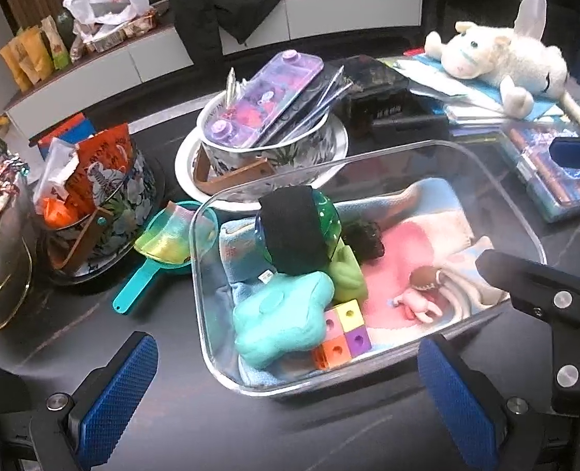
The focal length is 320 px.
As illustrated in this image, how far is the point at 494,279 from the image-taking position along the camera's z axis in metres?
0.12

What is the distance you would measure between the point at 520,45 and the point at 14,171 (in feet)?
2.31

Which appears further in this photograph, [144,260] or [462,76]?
[462,76]

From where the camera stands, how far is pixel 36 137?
3.430 ft

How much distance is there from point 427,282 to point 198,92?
125.3 cm

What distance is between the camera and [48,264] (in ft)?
0.99

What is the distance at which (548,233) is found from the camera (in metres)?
0.28

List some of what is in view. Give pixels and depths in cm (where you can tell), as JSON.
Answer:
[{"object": "blanket", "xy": [400, 258], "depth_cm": 27.1}, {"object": "clear container", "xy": [513, 216]}, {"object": "rainbow scoop", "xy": [167, 242], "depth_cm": 27.0}, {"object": "green ball", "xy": [306, 229], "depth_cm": 20.4}]

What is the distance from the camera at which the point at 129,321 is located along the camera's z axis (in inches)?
10.96

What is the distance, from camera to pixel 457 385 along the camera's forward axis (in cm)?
7.8

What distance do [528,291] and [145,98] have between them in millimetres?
1375

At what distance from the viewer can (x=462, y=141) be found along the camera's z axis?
360mm

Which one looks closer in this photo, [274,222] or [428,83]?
[274,222]

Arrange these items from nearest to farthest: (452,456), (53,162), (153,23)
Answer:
(452,456), (53,162), (153,23)

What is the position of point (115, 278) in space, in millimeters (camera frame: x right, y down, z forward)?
(-189, 46, 308)

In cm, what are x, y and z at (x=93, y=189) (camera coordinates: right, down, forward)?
(-18.6, -4.5, 26.2)

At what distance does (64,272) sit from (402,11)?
1.52 meters

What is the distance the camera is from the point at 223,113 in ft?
1.08
